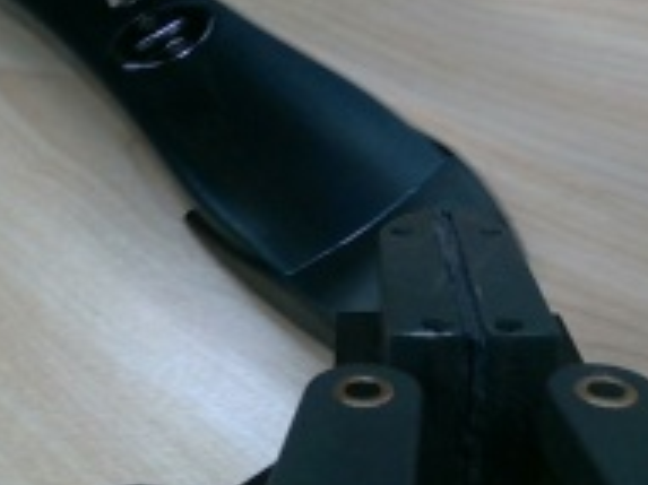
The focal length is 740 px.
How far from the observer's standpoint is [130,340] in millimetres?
154

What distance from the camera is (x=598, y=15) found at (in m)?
0.19

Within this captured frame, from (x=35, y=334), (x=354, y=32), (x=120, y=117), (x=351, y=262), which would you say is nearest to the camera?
(x=351, y=262)

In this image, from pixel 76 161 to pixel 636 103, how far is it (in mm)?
139

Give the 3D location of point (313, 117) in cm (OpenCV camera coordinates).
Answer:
(-0.2, -2.8, 16.4)

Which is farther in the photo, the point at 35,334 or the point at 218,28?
the point at 218,28

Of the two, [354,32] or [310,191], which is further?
[354,32]

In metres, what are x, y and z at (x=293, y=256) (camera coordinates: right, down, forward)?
(-0.005, 0.003, 0.142)

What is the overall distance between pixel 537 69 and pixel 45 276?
0.421 ft

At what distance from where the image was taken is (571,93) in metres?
0.18

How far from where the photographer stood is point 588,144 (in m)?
0.17

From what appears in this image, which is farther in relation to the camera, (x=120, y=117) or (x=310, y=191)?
(x=120, y=117)

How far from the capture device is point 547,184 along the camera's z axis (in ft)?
0.53

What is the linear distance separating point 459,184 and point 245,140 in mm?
48

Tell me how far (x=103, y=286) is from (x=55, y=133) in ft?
0.18

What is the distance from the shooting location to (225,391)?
0.471 feet

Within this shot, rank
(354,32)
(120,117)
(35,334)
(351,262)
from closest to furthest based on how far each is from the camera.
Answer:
1. (351,262)
2. (35,334)
3. (120,117)
4. (354,32)

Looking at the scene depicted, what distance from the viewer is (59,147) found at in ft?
0.63

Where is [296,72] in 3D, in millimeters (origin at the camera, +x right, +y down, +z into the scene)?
(-6, -40, 176)

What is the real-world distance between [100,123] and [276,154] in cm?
6.2

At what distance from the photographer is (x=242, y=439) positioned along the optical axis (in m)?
0.14

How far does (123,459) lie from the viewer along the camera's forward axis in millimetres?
138

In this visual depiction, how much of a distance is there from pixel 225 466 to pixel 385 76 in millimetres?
107
